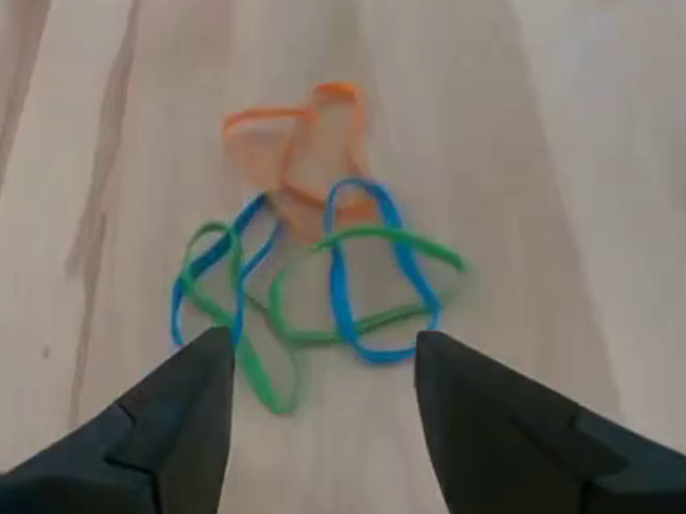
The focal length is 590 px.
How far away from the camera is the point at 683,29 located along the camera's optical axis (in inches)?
11.67

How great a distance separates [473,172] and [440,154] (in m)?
0.016

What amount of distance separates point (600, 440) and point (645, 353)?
0.169 meters

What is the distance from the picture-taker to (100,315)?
0.688ft

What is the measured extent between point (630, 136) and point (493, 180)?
66 millimetres

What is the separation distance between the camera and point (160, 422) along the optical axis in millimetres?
66

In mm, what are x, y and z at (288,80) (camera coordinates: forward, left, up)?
(268, 26, 81)

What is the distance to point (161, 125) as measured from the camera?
0.824 ft

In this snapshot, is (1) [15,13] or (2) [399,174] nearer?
(2) [399,174]

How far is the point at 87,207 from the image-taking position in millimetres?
230

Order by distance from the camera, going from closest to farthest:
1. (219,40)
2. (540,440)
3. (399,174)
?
(540,440), (399,174), (219,40)

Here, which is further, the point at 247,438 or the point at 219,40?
the point at 219,40

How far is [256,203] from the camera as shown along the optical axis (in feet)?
0.763

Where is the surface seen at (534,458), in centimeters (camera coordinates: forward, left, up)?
(7.0, -2.2, -2.3)

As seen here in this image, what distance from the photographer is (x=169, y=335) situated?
0.208m

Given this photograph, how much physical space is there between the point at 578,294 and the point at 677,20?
0.164 metres

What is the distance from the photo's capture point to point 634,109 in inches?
10.69

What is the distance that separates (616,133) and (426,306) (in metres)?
0.121

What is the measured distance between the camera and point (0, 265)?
215 millimetres

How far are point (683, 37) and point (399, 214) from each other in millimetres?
173

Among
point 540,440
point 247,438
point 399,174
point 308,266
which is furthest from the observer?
point 399,174

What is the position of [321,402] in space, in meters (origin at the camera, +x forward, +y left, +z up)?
(0.202, 0.008, -0.050)
